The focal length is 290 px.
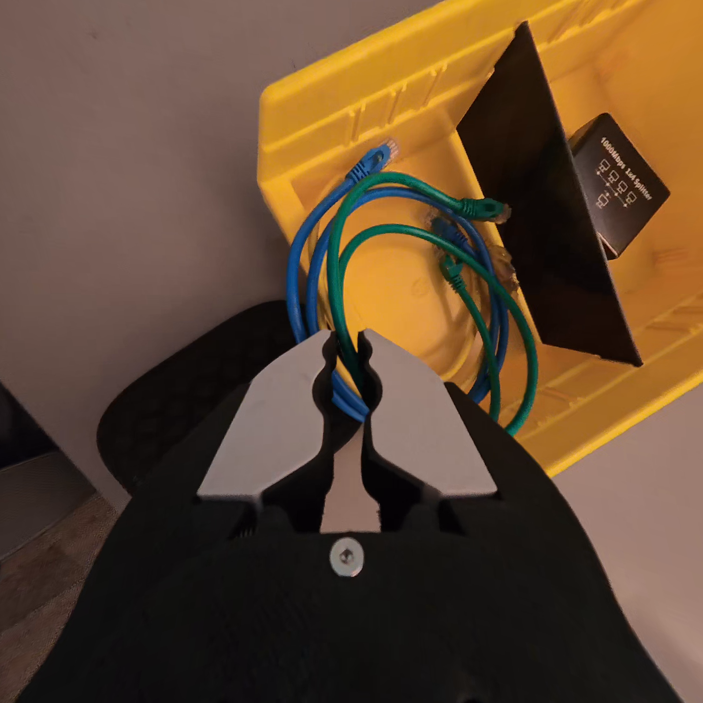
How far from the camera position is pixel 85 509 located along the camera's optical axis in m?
0.909

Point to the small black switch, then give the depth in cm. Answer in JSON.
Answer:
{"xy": [620, 186], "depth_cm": 21.7}

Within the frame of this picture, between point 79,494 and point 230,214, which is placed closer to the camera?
point 230,214

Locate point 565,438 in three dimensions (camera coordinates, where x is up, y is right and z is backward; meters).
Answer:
(-0.048, 0.119, -0.164)

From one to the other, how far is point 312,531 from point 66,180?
0.304m

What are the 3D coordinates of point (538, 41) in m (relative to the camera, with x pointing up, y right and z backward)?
(0.178, 0.107, -0.169)

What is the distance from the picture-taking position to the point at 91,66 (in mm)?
187

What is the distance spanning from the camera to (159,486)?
6.5cm

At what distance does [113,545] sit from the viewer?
5.6 cm

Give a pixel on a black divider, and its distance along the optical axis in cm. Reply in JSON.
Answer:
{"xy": [532, 228], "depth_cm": 20.0}

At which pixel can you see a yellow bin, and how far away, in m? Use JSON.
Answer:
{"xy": [380, 114], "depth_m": 0.157}

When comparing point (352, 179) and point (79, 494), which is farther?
point (79, 494)

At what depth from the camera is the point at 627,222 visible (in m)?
0.221

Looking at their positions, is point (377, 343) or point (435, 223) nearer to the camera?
point (377, 343)

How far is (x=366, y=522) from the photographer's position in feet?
0.831

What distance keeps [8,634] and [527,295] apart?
1.647 metres

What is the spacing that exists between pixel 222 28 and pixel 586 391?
0.333 meters

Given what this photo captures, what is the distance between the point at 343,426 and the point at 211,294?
0.448 ft

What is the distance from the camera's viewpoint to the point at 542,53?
181mm

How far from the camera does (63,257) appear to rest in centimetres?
19.7
